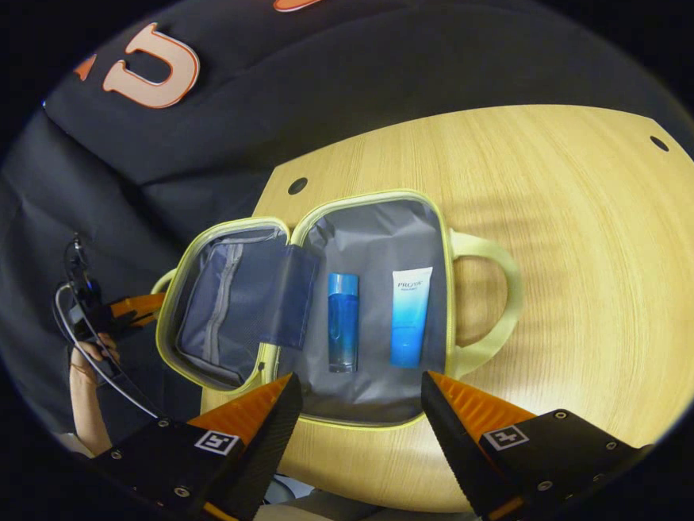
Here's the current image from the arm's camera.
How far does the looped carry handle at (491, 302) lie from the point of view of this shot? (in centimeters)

Roughly 25.9 cm from the viewpoint.

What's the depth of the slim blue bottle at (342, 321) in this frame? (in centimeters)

About 29.8 cm from the camera.

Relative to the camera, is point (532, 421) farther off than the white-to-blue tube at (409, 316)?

no

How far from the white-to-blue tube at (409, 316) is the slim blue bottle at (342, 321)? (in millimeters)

It comes to 83 mm.

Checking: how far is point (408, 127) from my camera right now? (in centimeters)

Looks like 47.1 cm.

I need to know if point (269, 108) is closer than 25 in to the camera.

yes

